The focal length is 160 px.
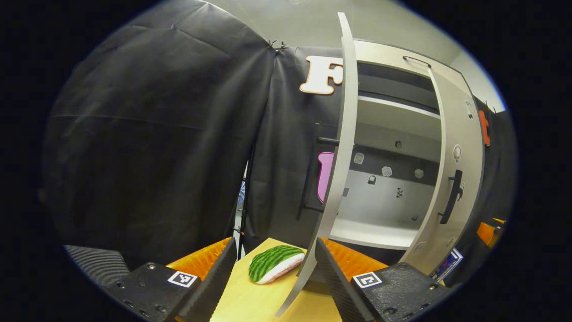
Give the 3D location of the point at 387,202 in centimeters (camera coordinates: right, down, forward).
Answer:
(45.5, 19.8, 58.8)

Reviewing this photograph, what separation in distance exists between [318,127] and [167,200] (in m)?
0.728

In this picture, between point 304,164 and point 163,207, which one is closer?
point 163,207

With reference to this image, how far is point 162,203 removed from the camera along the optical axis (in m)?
0.399

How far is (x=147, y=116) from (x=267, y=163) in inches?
25.35

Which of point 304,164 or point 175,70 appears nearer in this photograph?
point 175,70

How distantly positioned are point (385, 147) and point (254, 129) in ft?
2.118

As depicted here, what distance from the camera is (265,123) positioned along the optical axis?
881 millimetres

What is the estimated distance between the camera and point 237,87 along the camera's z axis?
2.069 ft

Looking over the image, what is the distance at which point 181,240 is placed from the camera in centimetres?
46.1

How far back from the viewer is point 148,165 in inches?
13.73

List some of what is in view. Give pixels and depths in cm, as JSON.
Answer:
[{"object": "cabinet", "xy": [388, 188], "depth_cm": 59.3}]

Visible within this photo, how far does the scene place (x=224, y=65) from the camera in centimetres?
51.2

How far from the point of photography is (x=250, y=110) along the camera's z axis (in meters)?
0.758

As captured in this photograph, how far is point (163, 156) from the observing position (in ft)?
1.287

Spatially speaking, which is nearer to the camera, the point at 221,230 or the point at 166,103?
the point at 166,103

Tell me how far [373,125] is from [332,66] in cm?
43.4

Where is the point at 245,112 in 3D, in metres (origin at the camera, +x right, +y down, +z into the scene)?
(-0.193, -0.271, 0.730)
